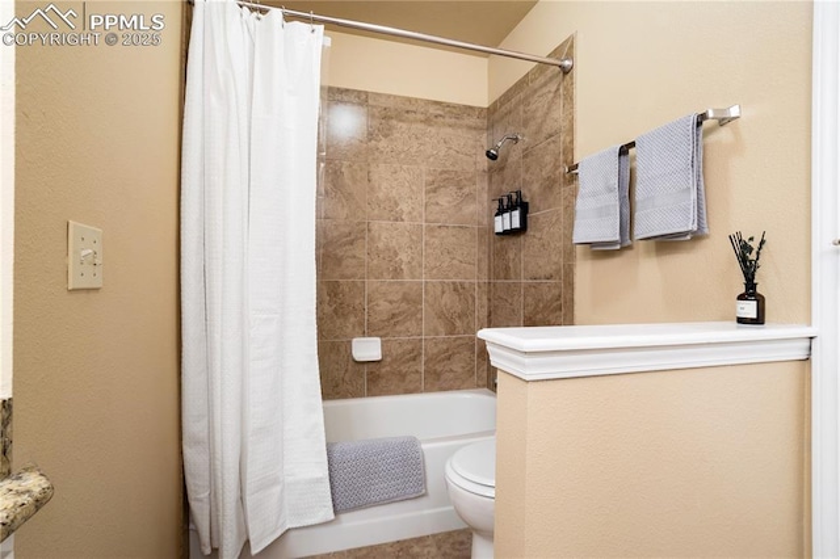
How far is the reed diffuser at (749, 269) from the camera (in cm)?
103.7
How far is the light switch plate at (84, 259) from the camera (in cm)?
76.2
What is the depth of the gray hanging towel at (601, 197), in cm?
152.3
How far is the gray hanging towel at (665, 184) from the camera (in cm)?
125.0
